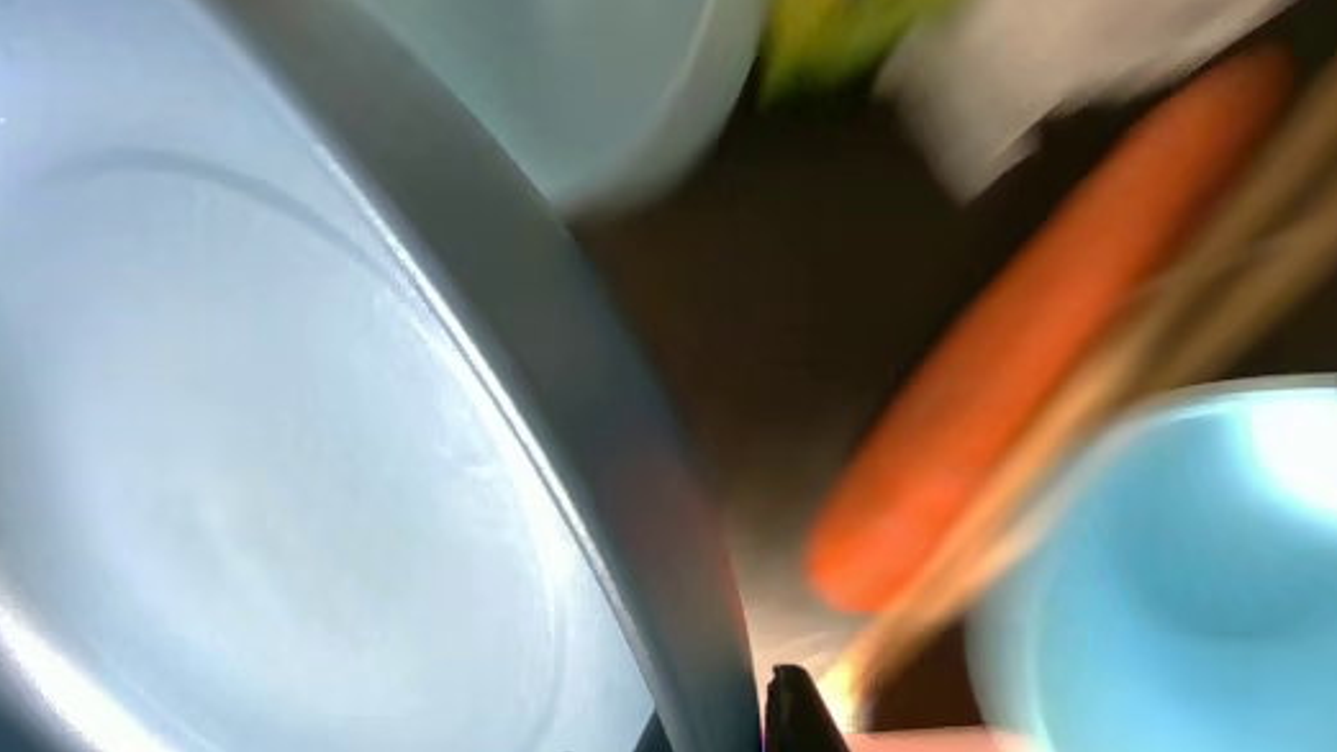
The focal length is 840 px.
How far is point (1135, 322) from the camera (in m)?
0.174
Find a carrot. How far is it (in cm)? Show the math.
Location: (1109, 239)
Endpoints: (819, 590), (1260, 48)
Apparent size = √((1260 - 819)² + (590 - 48)²) = 699 px
Real size ≈ 14.7 cm
Distance = focal length × real size / apparent size = 840 × 14.7 / 699 = 17.7 cm
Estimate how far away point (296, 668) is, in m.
0.141
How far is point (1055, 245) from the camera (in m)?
0.174
